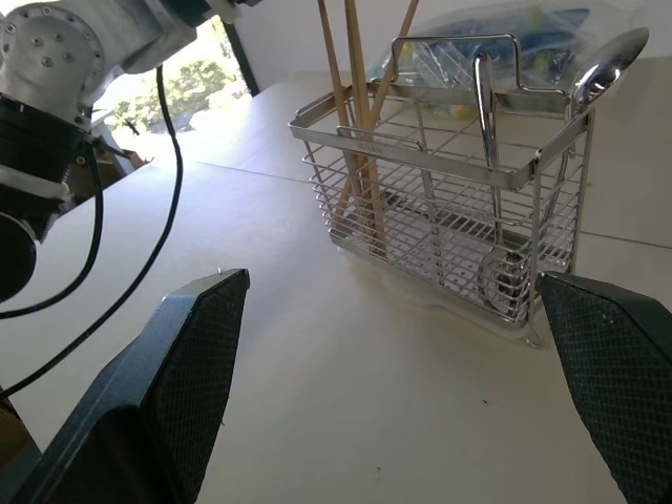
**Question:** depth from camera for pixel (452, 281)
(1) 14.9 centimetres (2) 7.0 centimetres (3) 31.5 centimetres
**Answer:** (3)

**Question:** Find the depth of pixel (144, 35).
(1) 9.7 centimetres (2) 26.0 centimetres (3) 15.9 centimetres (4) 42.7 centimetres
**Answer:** (2)

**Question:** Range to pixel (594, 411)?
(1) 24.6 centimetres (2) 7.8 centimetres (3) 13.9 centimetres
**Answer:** (2)

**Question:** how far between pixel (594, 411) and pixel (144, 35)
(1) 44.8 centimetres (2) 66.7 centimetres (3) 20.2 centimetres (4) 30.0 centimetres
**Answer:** (4)

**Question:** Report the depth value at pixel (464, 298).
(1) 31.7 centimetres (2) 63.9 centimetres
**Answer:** (1)

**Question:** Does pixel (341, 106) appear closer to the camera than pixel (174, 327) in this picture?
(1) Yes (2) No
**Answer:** (2)

